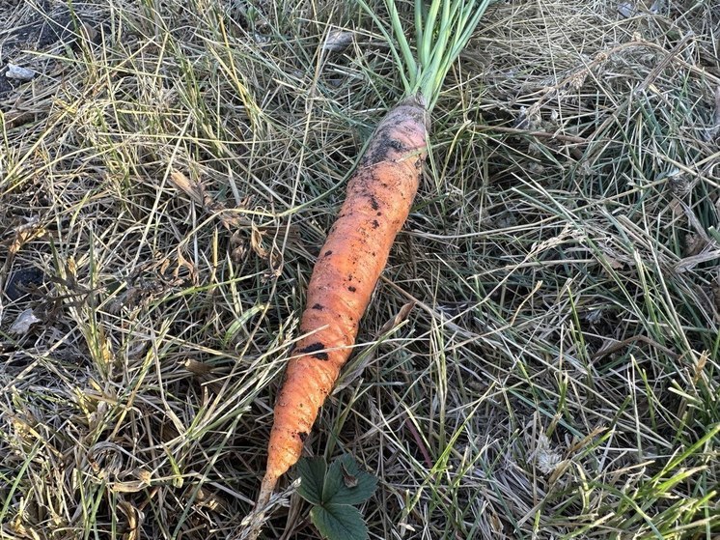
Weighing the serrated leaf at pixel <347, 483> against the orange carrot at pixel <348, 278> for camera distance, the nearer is the serrated leaf.
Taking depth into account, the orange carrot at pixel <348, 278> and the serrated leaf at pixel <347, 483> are 4.2 in apart.
